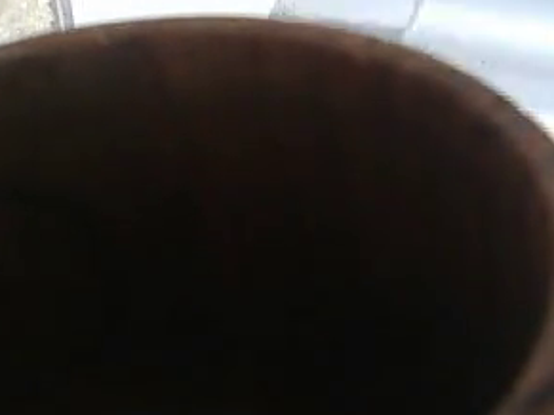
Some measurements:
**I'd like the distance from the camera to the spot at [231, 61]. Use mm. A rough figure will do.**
105 mm

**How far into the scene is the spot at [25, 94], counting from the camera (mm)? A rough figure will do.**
104 mm

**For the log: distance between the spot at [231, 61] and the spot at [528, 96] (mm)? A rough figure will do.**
804 mm

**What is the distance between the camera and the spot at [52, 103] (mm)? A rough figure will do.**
105 mm

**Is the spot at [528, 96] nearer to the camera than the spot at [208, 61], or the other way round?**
the spot at [208, 61]

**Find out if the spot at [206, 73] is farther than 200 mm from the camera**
no

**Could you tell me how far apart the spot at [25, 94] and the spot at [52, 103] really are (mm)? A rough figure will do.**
3 mm

